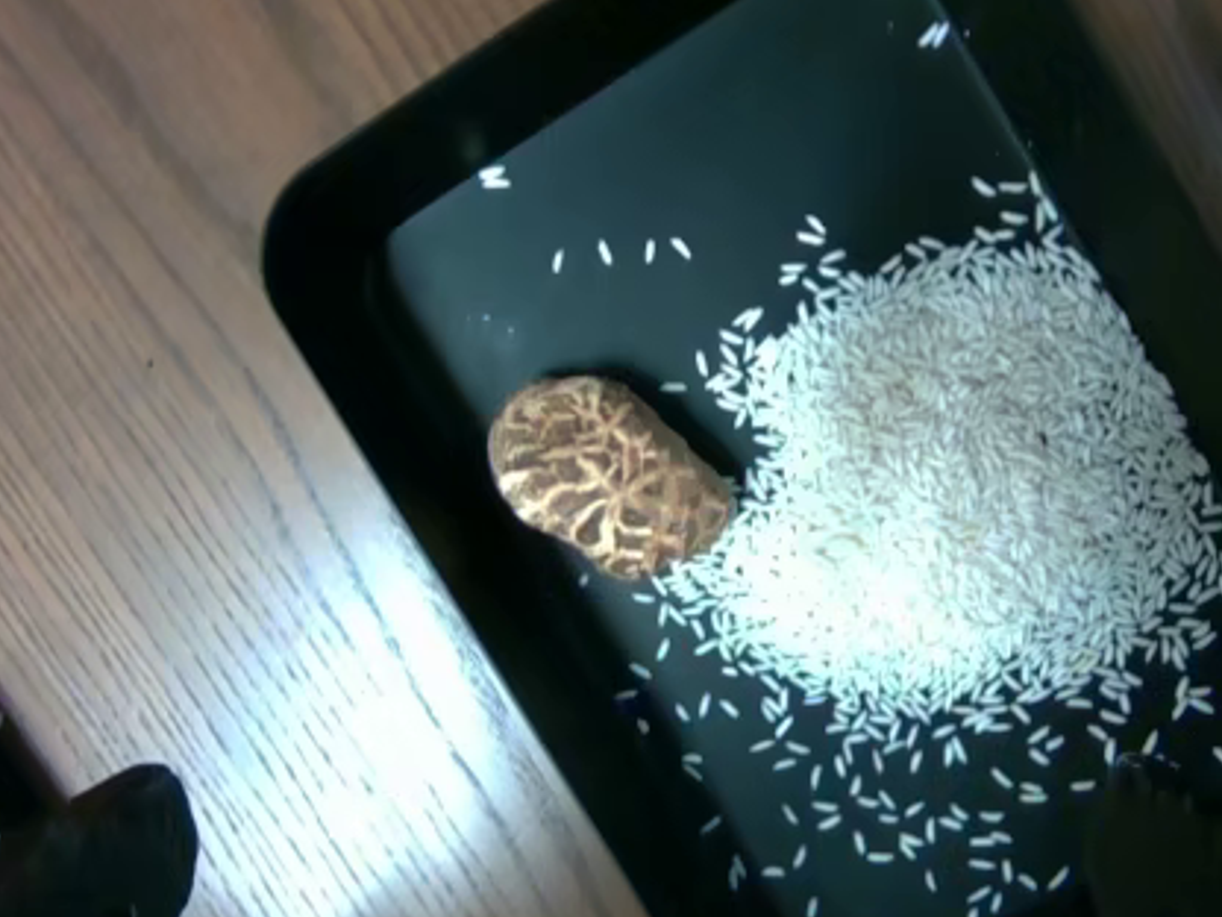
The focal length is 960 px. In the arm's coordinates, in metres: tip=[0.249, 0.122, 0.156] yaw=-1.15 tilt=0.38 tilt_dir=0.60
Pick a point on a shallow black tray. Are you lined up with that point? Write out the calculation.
Shallow black tray: pixel (409, 254)
Spot straight below the gripper: (678, 559)
Error right in the picture ≈ -0.075 m
Error up in the picture ≈ 0.078 m
Picture right, in the arm's axes = (cos(yaw), sin(yaw)) = (cos(-1.15), sin(-1.15)) = (0.408, -0.913)
Picture up, in the arm's axes = (-sin(yaw), cos(yaw)) = (0.913, 0.408)
Move = error right × picture right + error up × picture up = -0.075 × (0.408, -0.913) + 0.078 × (0.913, 0.408) = (0.041, 0.100) m
New position = tip + move = (0.249, 0.122) + (0.041, 0.100) = (0.290, 0.222) m
Length of the move = √(0.041² + 0.100²) = 0.108 m
Lined up (within 0.02 m)? 0.108 ≥ 0.02, so no
